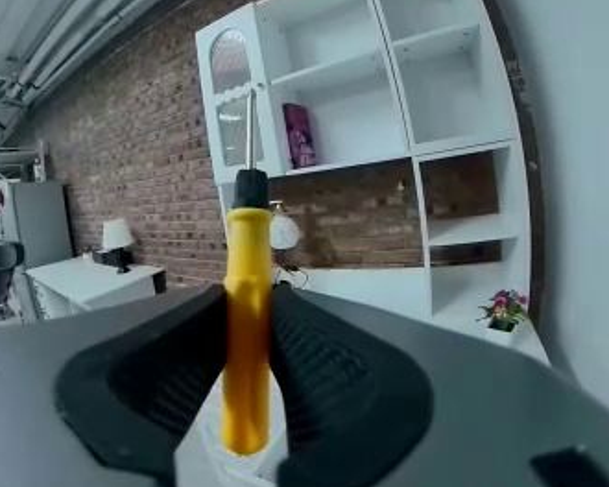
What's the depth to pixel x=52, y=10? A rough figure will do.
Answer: 45 inches
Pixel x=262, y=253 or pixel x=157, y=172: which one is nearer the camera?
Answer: pixel x=262, y=253
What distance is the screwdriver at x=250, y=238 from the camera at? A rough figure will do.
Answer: 5 inches
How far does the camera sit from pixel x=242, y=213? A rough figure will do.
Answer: 5 inches
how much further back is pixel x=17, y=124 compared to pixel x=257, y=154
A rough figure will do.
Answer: 58 inches
